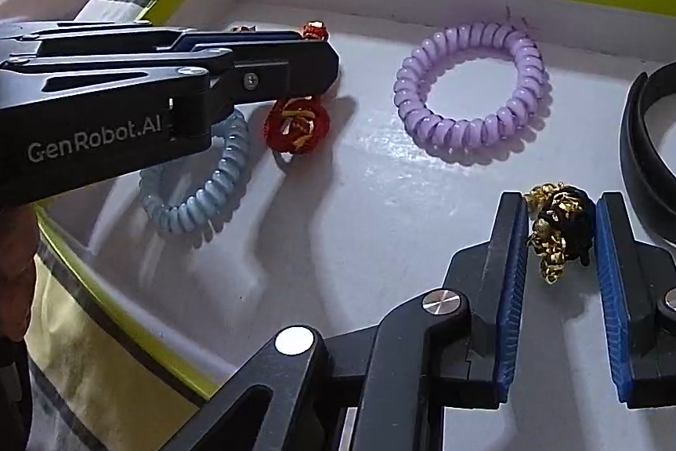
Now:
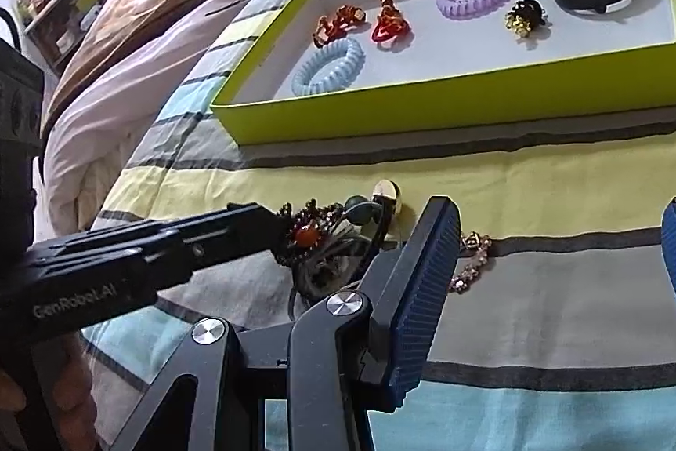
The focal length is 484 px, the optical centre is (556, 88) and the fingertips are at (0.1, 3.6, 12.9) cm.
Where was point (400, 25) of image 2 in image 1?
[318, 126]
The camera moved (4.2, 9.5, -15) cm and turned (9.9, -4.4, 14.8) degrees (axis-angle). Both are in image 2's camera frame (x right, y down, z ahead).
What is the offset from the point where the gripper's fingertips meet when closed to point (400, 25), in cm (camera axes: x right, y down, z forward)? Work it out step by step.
Same point in image 1: (318, 126)
Lens distortion: large, but it has little effect on this depth
Without the rotation = (318, 126) rotated by (-9.9, 4.4, -14.8) degrees = (382, 265)
Parallax in y = 265 - 25 = 240 px
Pixels from centre = 265 - 88 = 177 px
Depth = (focal length * move down - pixels from centre * move ahead) / parallax = (484 * 9.5 - 177 * (-15)) / 240 = (4598 - (-2655)) / 240 = 7253 / 240 = 30.2 cm
Right of the camera: about -10.2 cm
Down from the camera: about -4.1 cm
Offset = (right, down, depth) - fingertips = (-10.2, -4.1, 30.2) - (0.1, 3.6, 12.9) = (-10.3, -7.7, 17.3) cm
Between the fingers? no
